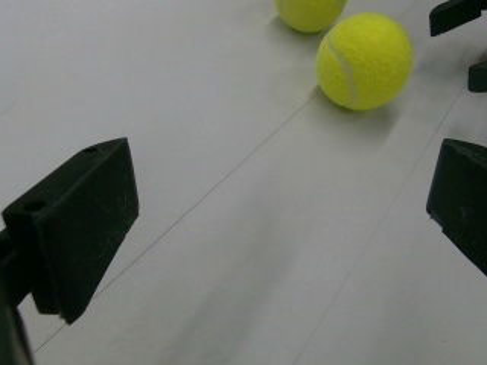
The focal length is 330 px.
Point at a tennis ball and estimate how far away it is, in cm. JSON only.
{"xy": [362, 57], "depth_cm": 21.0}
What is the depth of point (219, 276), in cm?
17.0
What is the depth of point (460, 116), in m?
0.278
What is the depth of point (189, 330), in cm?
15.4
